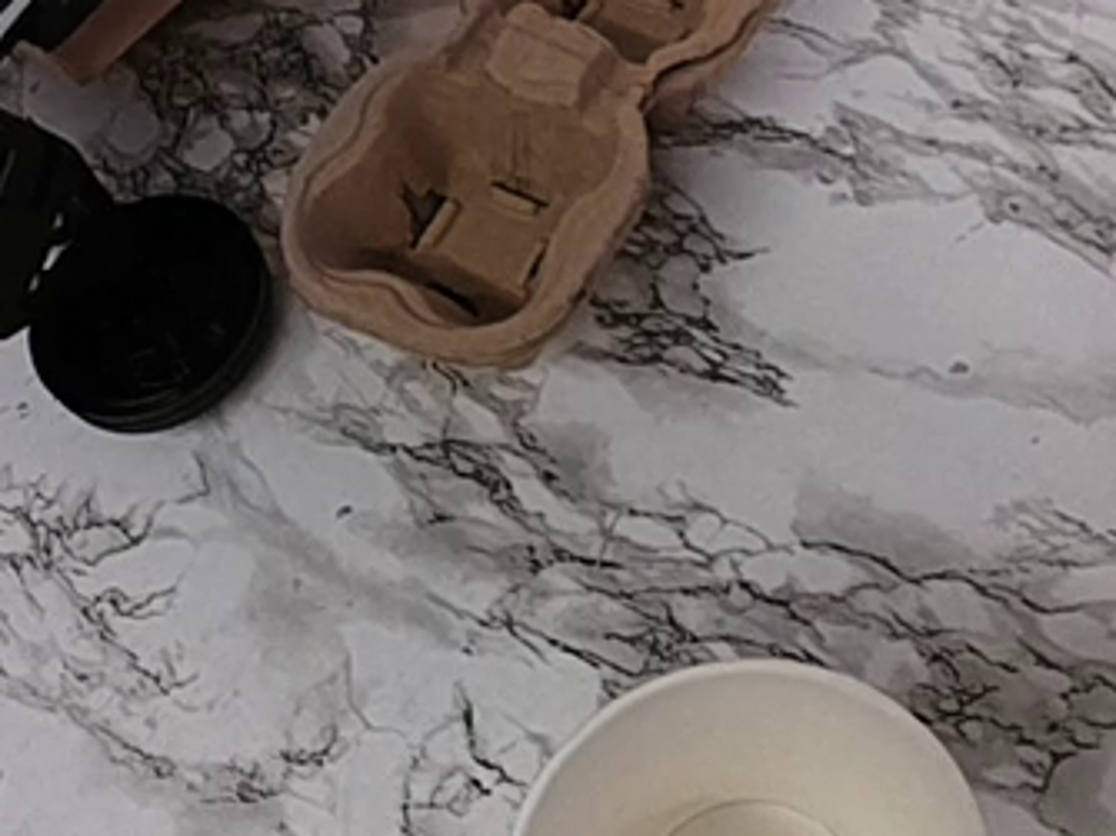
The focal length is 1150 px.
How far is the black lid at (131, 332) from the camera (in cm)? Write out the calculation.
Real size ~ 8.9 cm
Endpoints: (62, 402), (241, 223)
Size in the image = sqrt((241 - 62)**2 + (402 - 223)**2) = 253 px
Depth = focal length * real size / size in the image = 1150 * 8.9 / 253 = 40.5 cm
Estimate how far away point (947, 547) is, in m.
0.322
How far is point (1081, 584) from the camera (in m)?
0.308
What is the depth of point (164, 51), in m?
0.487
